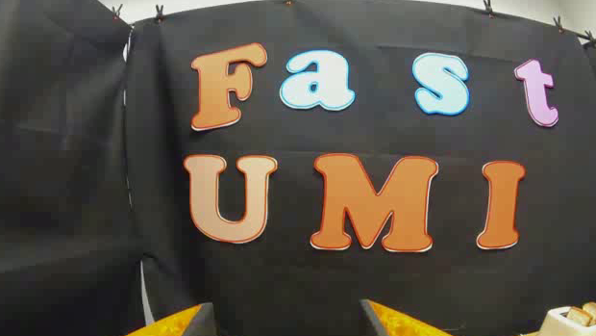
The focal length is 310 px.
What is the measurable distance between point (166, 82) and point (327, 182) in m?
0.625

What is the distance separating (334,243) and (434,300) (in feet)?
1.203

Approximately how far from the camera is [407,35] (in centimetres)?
83.0

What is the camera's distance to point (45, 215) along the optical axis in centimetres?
55.0

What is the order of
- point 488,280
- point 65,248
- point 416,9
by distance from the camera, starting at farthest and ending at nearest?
point 416,9, point 488,280, point 65,248

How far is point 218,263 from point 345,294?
0.378 metres

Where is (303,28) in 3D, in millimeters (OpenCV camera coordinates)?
(21, -495, 870)

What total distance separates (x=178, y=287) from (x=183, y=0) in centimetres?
117.4

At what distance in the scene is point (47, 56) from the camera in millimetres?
572

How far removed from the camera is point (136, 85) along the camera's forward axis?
908mm

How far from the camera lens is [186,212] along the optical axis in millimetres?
877

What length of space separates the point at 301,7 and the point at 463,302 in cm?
115.8

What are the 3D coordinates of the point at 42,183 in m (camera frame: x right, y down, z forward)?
(-0.618, 0.037, 0.555)

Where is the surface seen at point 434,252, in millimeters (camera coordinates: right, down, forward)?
(381, 262, 759)

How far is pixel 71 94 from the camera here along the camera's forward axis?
26.63 inches

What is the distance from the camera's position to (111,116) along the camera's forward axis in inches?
33.62

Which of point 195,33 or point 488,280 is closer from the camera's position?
point 488,280

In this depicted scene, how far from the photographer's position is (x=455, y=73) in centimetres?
80.0

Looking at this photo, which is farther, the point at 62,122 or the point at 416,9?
the point at 416,9

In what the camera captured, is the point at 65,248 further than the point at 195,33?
No

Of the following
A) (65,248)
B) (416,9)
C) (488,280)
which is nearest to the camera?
(65,248)

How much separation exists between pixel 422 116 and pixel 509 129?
297 millimetres

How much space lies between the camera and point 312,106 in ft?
2.746
